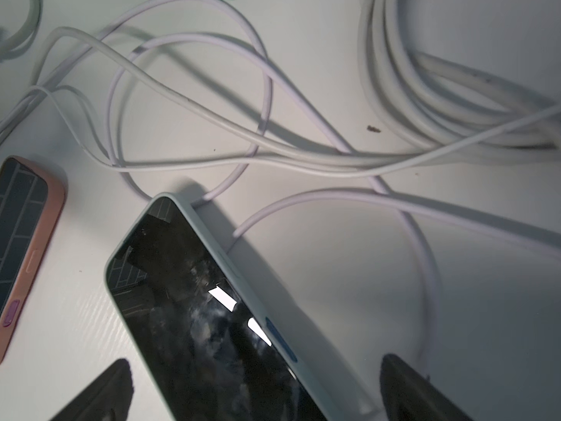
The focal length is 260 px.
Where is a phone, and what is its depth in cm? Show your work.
Position in the image: (215, 319)
Endpoints: (156, 387), (267, 308)
Span in the image = √((267 − 156)² + (387 − 308)²) = 136 px
Actual span ≈ 6.9 cm
Distance = focal length × actual span / span in the image = 260 × 6.9 / 136 = 13.2 cm
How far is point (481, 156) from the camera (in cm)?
10.8
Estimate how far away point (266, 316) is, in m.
0.125
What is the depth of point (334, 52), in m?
0.138
